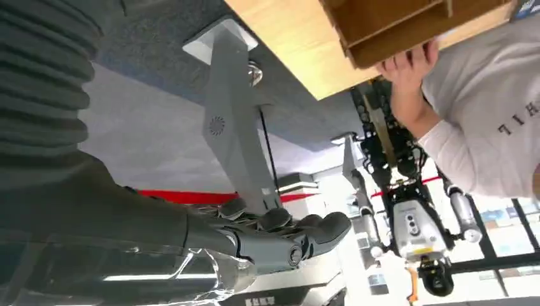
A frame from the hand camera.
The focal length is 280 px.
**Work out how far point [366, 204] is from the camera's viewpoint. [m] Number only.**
2.000

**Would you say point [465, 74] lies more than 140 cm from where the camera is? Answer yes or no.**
No.

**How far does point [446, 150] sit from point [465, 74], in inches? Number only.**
9.1

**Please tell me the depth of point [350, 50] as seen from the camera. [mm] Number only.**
312

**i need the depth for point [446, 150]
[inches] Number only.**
31.9

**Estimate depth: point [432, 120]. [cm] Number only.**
79.5

